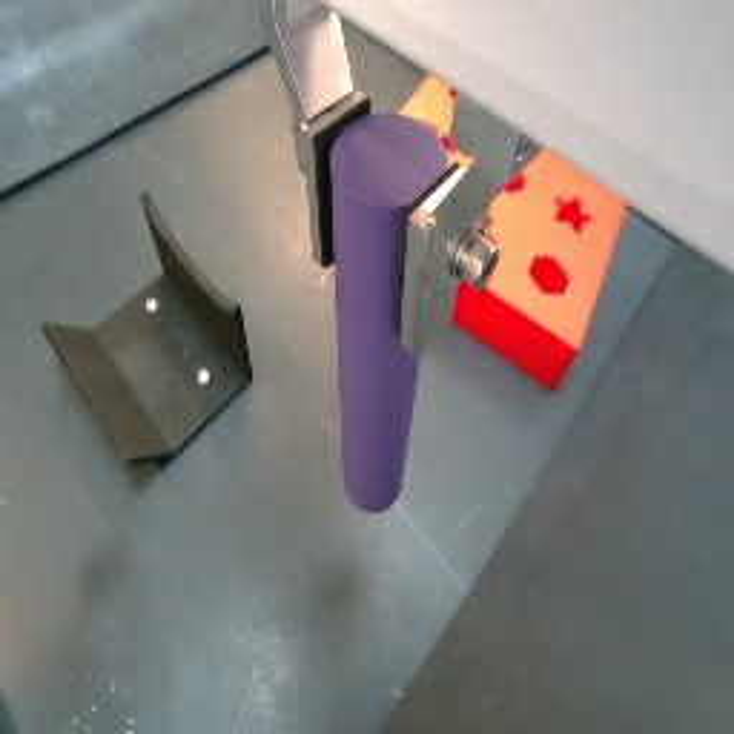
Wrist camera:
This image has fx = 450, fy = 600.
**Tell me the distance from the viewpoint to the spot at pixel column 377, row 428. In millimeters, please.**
189

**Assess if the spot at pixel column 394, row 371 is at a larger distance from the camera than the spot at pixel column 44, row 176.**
No

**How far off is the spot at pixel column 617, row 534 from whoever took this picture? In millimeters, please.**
276

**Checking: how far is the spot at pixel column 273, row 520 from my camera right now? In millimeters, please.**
328

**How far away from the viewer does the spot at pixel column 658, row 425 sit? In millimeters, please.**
317

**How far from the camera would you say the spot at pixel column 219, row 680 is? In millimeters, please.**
283

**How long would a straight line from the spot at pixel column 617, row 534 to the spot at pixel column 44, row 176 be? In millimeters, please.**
565

